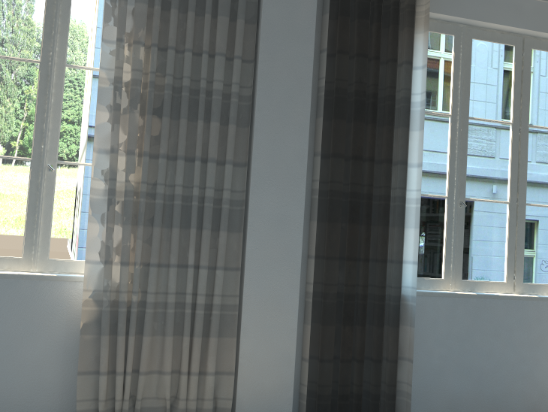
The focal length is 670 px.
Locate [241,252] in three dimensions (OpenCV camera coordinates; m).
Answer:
(-0.21, 0.29, 4.19)

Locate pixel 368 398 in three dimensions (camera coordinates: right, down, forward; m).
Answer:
(0.63, 1.28, 4.51)

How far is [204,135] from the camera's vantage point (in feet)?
13.8

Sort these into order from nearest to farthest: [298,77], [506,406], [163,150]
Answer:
[163,150] < [298,77] < [506,406]

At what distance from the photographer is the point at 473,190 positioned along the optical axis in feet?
16.3

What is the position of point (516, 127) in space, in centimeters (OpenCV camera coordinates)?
(185, -60, 511)

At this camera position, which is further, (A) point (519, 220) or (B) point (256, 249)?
(A) point (519, 220)

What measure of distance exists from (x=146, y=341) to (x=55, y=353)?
531 millimetres

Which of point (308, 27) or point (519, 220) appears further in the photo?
point (519, 220)

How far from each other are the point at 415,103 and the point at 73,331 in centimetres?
274

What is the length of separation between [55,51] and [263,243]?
5.76 feet

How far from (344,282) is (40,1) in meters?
2.62

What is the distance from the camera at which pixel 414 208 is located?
464 cm

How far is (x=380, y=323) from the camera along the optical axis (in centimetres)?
446

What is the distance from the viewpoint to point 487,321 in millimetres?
4870

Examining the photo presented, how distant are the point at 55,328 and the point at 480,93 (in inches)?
135

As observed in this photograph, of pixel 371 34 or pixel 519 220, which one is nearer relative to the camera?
pixel 371 34

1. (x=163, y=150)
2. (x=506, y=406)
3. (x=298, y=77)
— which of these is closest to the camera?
(x=163, y=150)

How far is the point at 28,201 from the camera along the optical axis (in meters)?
4.01

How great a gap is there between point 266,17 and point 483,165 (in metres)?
2.01

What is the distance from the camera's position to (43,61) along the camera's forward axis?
4053mm

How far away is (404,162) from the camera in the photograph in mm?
4546

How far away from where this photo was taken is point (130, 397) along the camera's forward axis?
402cm
